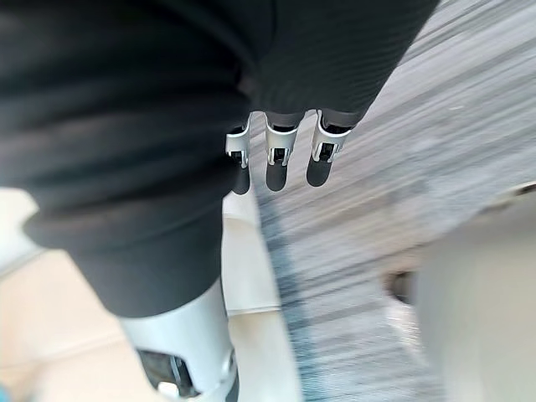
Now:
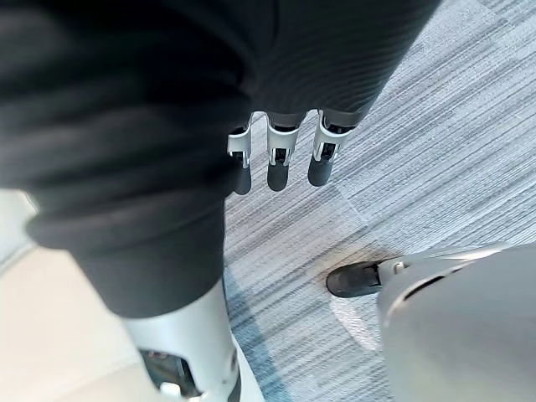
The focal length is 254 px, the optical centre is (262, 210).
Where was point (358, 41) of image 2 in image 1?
on the gripper
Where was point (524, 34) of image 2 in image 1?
out of view
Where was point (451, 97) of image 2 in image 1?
out of view
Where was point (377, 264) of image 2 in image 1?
hidden
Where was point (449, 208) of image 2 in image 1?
out of view
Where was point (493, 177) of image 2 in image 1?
out of view
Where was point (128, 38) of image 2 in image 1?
on the gripper
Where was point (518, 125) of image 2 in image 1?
out of view
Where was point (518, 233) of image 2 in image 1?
out of view
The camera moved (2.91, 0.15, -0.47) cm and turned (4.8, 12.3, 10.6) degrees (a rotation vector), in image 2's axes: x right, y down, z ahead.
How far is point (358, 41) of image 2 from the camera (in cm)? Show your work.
In image 1: it moves with the camera, so can't triangulate
Depth ≈ 5.0 cm
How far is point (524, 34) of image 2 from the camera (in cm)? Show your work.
In image 1: out of view, so can't triangulate
Depth ≈ 55.2 cm
